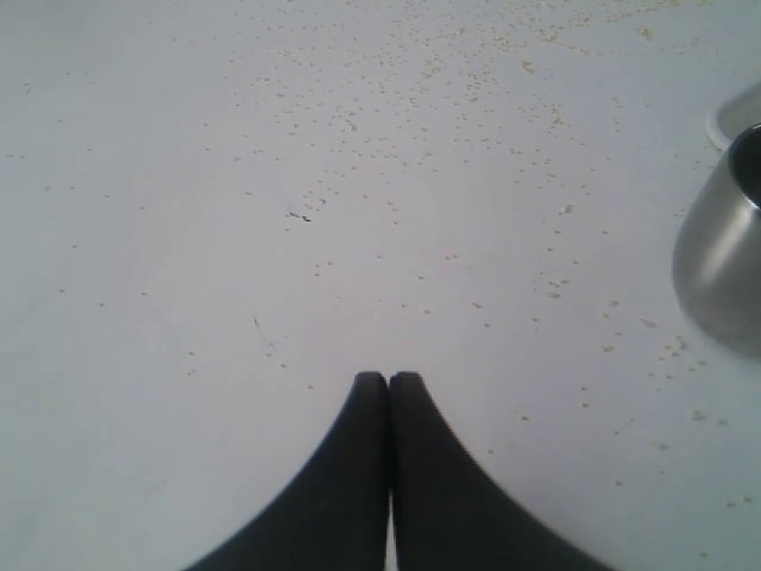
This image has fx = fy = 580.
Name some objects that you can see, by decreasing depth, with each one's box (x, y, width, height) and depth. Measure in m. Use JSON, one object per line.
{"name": "white plastic object", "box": [706, 81, 55, 70], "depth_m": 0.344}
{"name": "stainless steel cup", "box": [672, 124, 89, 233], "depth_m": 0.227}

